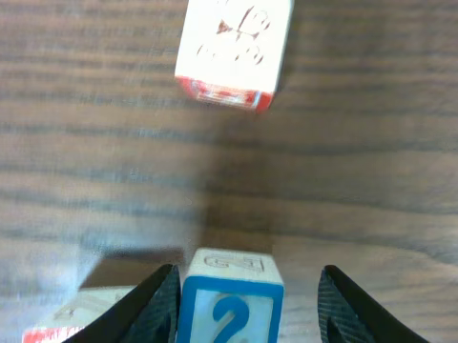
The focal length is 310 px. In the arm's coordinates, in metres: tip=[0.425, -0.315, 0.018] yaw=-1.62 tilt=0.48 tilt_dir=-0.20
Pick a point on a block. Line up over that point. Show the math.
Block: at (232, 287)
Where the gripper would land: (243, 281)
Error right in the image ≈ -0.004 m
Error up in the image ≈ 0.004 m
Image right, in the arm's axes = (cos(yaw), sin(yaw)) = (cos(-1.62), sin(-1.62)) = (-0.049, -0.999)
Image up, in the arm's axes = (-sin(yaw), cos(yaw)) = (0.999, -0.049)
Move = error right × image right + error up × image up = -0.004 × (-0.049, -0.999) + 0.004 × (0.999, -0.049) = (0.004, 0.004) m
New position = tip + move = (0.425, -0.315) + (0.004, 0.004) = (0.429, -0.311) m
Length of the move = √(0.004² + 0.004²) = 0.006 m
Lined up to begin with (within 0.02 m)? 0.006 < 0.02, so yes
